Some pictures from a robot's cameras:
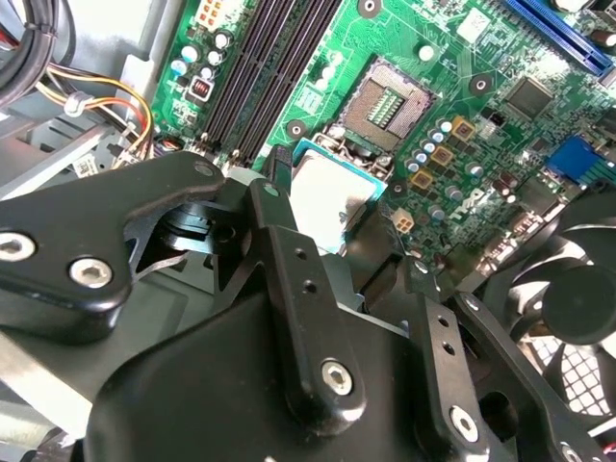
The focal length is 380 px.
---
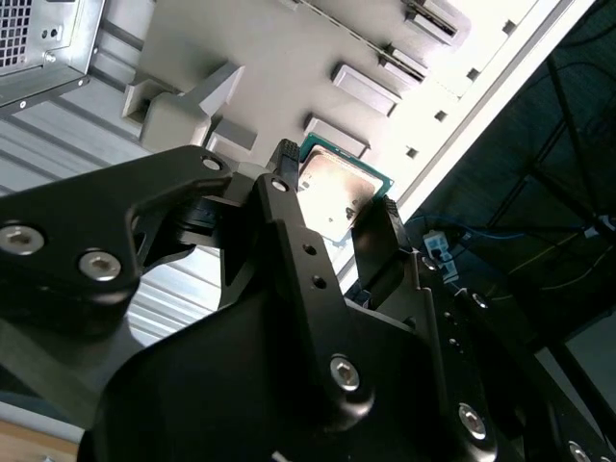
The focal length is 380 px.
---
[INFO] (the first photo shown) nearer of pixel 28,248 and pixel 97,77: Pixel 28,248.
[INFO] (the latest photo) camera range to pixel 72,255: 0.063 m.
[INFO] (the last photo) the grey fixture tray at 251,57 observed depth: 0.303 m.
